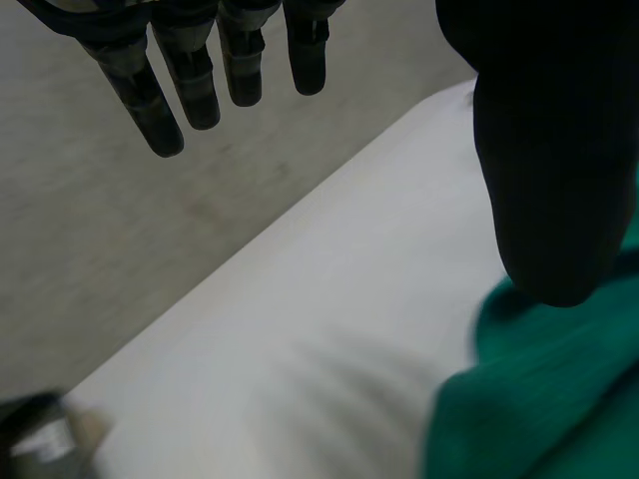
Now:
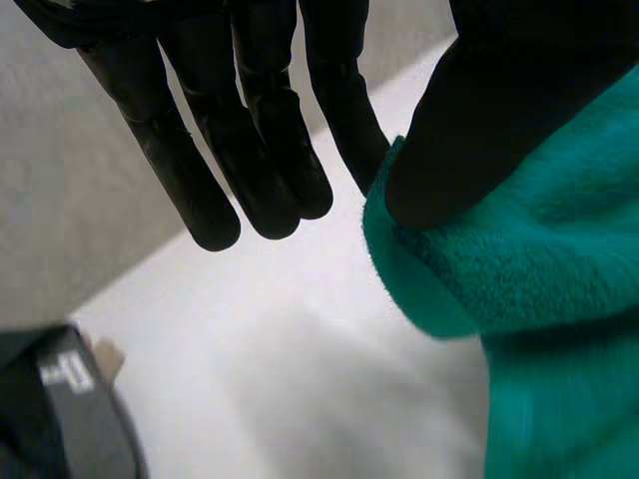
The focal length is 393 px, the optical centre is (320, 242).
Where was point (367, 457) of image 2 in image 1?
out of view
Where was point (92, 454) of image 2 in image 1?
out of view
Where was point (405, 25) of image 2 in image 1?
[363, 104]
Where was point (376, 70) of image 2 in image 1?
[341, 145]
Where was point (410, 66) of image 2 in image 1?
[373, 138]
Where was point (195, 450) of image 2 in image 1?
out of view
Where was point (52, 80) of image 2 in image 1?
[28, 184]
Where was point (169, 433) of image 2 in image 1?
out of view
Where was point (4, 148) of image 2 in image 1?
out of view
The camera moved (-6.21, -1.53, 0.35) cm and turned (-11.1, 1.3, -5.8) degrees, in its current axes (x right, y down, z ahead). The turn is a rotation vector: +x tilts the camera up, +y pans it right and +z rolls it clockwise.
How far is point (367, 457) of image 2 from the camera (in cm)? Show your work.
In image 1: out of view, so can't triangulate
Depth ≈ 23.4 cm
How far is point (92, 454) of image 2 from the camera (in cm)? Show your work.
In image 1: out of view, so can't triangulate
Depth ≈ 27.5 cm
